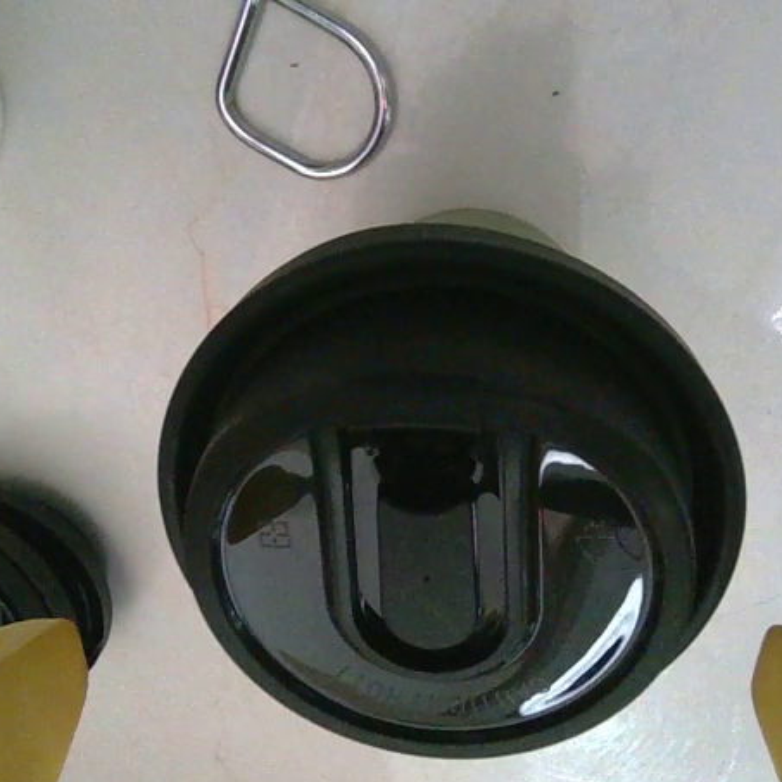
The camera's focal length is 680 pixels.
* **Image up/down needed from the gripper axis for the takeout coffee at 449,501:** up
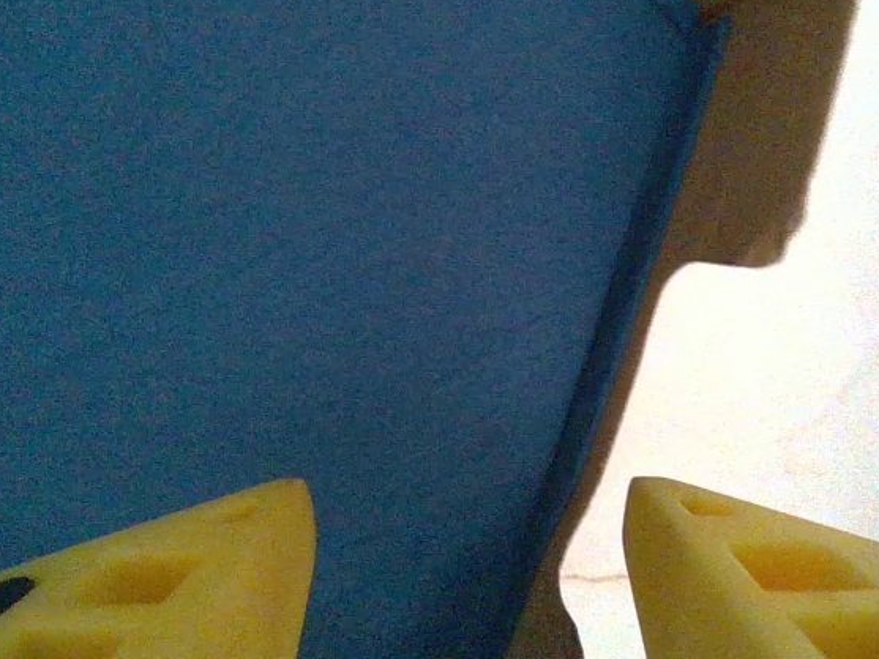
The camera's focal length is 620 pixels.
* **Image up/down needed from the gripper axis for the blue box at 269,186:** up
